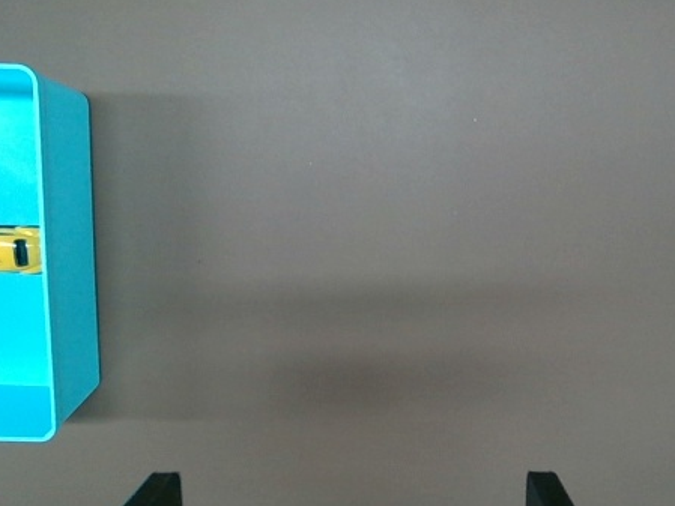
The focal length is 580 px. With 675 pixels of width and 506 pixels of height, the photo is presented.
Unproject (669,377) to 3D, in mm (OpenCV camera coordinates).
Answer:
(351, 132, 581)

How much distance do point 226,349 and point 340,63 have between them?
30.9cm

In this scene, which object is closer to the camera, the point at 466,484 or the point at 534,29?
the point at 534,29

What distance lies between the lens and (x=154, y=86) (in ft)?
1.905

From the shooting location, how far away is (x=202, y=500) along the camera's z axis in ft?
2.110

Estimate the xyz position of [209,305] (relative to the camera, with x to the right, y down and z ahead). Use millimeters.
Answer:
(-129, 54, 610)

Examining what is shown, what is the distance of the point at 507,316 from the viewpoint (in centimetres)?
58.6

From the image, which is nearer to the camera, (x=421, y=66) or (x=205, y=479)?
(x=421, y=66)

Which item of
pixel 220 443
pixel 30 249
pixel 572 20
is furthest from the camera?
pixel 220 443

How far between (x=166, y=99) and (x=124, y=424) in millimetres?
340

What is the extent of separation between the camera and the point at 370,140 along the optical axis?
571mm

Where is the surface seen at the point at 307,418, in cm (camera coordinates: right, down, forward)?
(-3.1, 17.5, 61.9)

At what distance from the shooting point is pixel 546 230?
1.869 ft

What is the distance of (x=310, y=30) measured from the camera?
561 millimetres

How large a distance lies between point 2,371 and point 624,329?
651mm

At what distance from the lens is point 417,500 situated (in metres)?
0.624

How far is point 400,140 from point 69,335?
359mm

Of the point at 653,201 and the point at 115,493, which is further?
the point at 115,493

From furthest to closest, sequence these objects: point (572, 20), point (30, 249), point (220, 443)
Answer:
point (220, 443) → point (30, 249) → point (572, 20)

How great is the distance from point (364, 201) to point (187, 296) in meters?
0.205

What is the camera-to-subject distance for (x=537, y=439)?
1.977ft

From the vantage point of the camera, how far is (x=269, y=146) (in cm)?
58.0

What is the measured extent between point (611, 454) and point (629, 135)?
13.28 inches
